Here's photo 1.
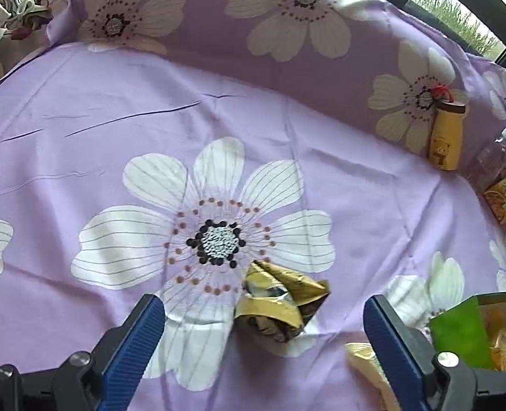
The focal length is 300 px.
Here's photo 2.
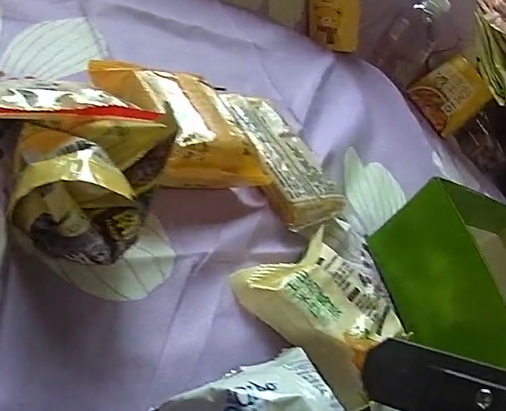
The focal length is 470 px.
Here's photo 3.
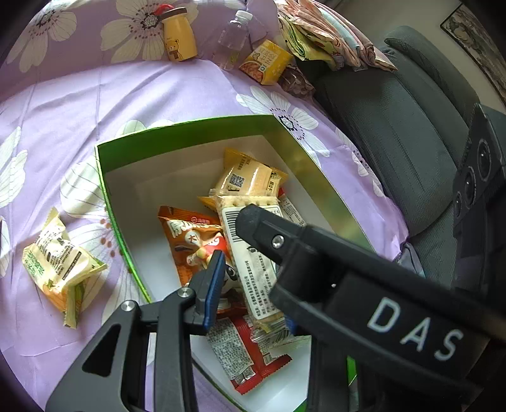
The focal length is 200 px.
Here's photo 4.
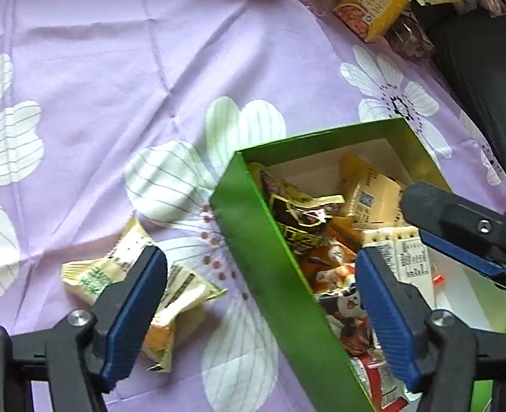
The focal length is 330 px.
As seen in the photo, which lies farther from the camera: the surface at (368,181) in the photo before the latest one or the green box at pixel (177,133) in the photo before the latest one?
The surface at (368,181) in the photo before the latest one is further away.

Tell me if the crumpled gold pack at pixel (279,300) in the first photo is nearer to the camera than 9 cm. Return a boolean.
false

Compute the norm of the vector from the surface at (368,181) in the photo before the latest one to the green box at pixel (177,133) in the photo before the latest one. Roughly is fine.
Approximately 48 cm.

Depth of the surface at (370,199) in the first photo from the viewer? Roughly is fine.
About 37 cm.

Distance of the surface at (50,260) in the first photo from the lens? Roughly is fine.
Somewhere near 20 cm.

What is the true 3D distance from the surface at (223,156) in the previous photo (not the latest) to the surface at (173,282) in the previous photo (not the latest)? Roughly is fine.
16 cm or so.

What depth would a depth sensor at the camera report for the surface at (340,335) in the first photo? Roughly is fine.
The depth is 25 cm.

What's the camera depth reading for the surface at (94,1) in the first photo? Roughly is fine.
Roughly 39 cm.

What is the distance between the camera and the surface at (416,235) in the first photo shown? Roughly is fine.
Its depth is about 36 cm.

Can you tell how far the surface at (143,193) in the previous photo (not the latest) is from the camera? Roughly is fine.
It's 18 cm away.

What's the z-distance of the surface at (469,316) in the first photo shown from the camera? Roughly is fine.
Around 23 cm.

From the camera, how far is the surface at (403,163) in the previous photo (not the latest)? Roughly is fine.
That's 48 cm.

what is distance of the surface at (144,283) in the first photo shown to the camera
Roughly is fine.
22 cm.

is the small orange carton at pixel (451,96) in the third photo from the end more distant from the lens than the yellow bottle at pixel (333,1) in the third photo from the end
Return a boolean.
true

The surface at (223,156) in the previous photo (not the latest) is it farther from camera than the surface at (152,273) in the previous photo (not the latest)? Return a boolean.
true

